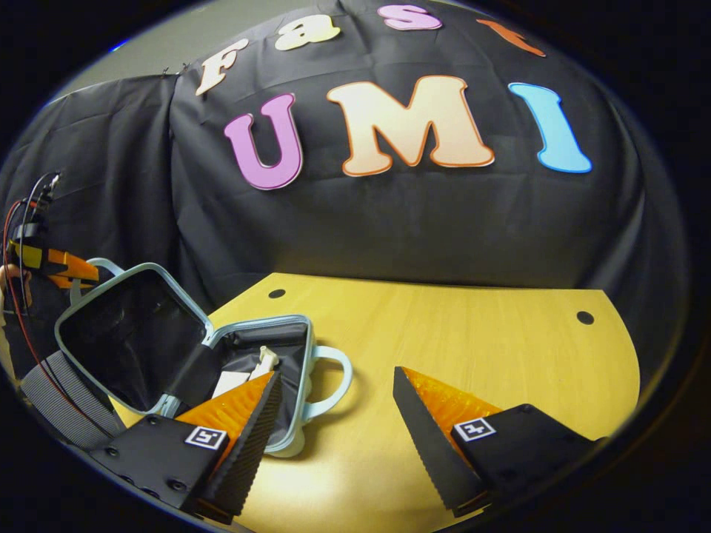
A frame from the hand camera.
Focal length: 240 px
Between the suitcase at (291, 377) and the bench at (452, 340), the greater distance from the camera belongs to the bench.
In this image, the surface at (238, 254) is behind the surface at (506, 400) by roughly 65.0 cm.
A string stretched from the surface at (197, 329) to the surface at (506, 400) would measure 63.8 cm.
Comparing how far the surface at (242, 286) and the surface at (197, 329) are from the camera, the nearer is the surface at (197, 329).
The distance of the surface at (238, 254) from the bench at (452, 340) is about 87.6 cm.
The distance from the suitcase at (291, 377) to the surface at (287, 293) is 41.6 cm.
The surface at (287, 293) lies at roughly 77.0 cm from the camera.
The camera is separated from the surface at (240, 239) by 88.0 cm.
